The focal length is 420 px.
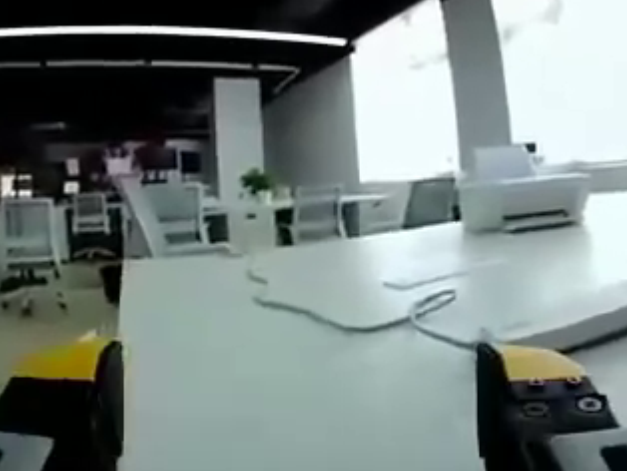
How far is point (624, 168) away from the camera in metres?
2.164

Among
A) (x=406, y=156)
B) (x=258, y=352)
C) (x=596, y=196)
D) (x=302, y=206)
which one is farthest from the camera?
(x=406, y=156)

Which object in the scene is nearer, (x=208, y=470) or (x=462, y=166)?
(x=208, y=470)

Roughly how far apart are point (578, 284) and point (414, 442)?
0.458m

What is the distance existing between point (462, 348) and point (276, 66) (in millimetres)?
5615

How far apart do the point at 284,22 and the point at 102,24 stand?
1.947 meters

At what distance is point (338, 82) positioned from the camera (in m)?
5.219

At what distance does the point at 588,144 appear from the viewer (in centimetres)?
241.6

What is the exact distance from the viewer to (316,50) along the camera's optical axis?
17.138 feet

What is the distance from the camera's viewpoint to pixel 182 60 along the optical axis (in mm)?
5006

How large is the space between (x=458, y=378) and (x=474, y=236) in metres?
0.910

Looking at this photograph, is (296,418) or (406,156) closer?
(296,418)

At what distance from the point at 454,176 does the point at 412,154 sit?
3.462 ft

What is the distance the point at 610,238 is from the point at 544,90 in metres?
2.316

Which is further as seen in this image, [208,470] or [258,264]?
[258,264]

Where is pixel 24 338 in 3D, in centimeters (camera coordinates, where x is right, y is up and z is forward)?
(-185.7, -77.9, 224.2)

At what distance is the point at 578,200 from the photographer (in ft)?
3.778

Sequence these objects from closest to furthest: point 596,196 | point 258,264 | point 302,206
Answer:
point 258,264 < point 596,196 < point 302,206

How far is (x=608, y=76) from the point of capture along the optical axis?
85.43 inches

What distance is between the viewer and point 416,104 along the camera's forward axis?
13.304 feet

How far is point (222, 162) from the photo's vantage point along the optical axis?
5.680 metres

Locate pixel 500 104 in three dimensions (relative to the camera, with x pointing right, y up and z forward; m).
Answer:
(1.524, 0.991, 3.028)

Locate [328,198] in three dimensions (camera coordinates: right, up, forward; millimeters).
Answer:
(129, 315, 3583)
